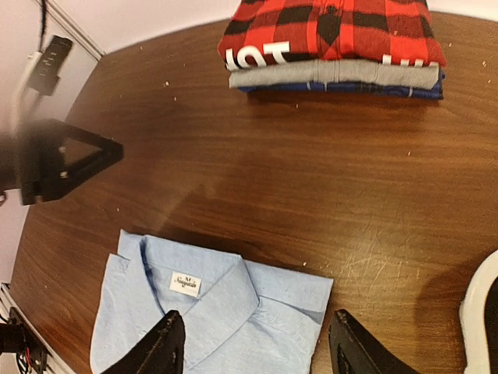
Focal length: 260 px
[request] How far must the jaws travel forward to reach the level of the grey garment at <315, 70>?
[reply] approximately 23.2 cm
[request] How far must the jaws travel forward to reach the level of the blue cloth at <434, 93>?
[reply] approximately 20.8 cm
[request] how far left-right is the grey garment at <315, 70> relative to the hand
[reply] 6.6 cm right
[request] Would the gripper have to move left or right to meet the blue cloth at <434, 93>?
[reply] right
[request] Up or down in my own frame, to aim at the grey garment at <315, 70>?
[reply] up
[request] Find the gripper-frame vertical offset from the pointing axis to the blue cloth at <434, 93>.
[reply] 8.7 cm up
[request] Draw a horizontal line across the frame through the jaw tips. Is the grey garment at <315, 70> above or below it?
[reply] above
